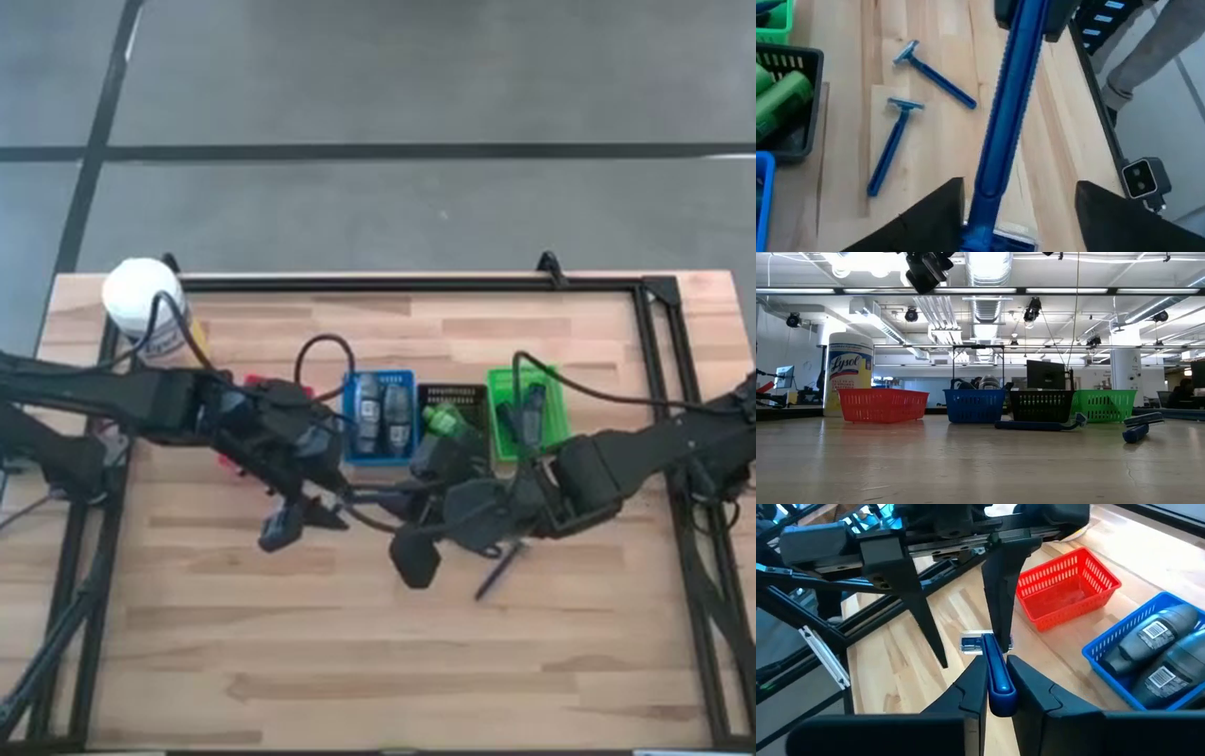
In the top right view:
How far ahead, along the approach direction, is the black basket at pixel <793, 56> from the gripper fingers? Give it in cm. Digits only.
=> 20.3
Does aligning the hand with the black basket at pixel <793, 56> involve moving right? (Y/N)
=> N
